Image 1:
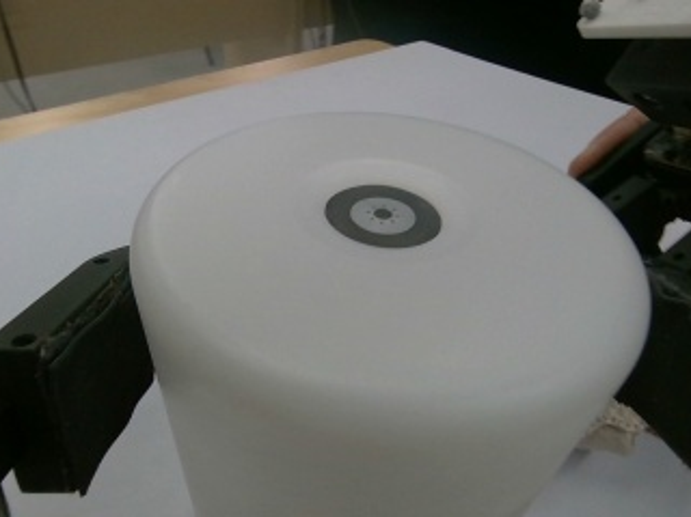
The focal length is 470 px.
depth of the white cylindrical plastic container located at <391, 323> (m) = 0.055
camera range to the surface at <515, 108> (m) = 0.433
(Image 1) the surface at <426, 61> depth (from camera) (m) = 0.519
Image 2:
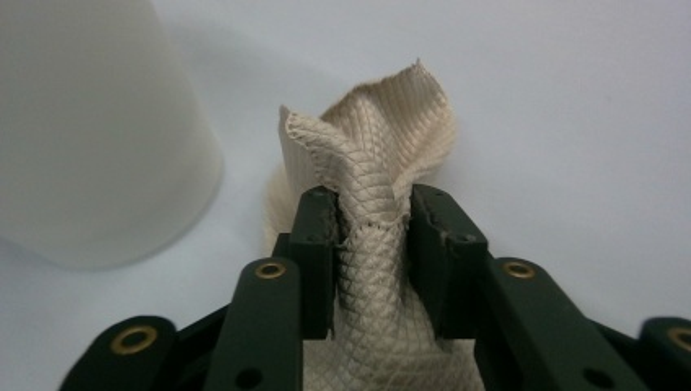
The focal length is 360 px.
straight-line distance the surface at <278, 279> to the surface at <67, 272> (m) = 0.120
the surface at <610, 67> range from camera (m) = 0.194
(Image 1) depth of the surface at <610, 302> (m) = 0.061
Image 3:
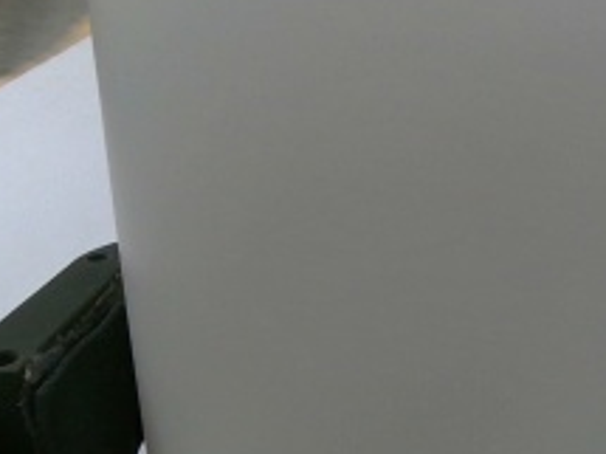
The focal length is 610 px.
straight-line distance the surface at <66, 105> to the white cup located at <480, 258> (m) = 0.340
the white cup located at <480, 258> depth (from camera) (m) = 0.049
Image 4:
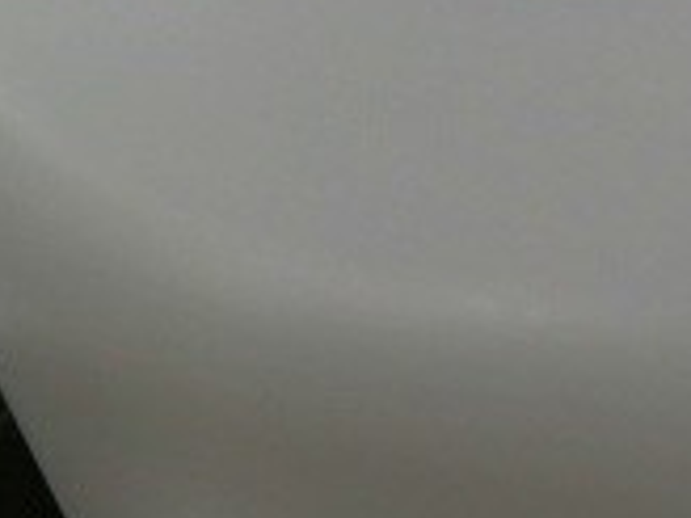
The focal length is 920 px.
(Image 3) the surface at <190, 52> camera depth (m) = 0.050
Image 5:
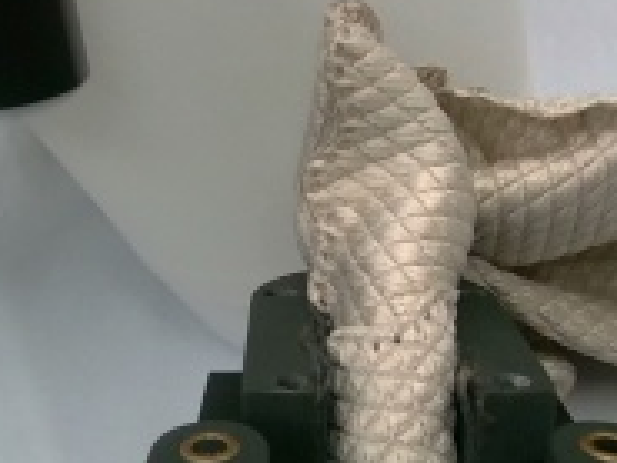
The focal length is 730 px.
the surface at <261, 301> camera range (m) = 0.096
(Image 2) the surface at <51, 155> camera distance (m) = 0.099
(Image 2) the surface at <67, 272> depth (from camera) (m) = 0.138
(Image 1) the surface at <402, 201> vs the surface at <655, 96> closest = surface at <402, 201>
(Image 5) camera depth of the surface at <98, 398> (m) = 0.158
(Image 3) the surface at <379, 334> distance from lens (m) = 0.053
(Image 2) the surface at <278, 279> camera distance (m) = 0.067
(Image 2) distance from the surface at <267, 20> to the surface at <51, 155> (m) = 0.170
